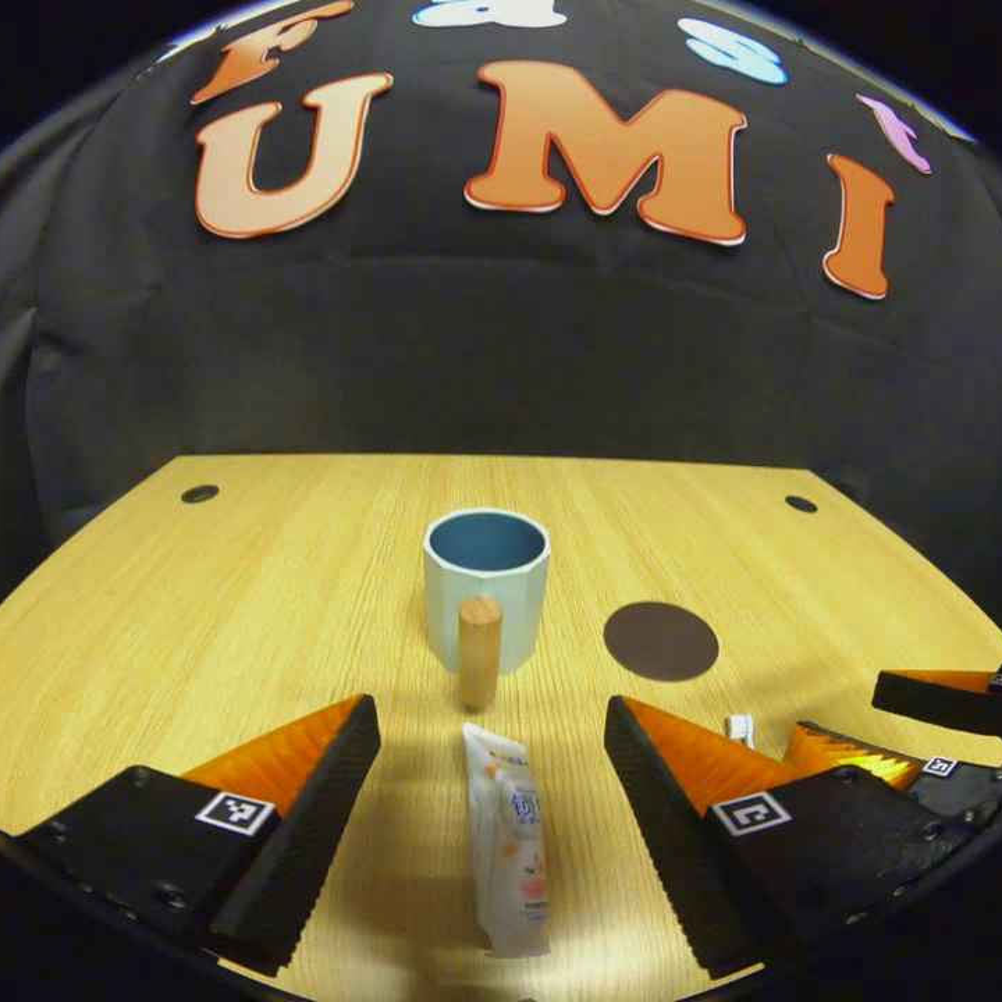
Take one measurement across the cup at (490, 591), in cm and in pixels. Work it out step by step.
Real span ≈ 7.3 cm
Edges: (425, 591), (544, 591)
Span in pixels = 544 - 425 = 119 px
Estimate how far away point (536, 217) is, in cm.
43.6
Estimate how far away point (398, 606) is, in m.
0.353
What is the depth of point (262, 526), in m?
0.458
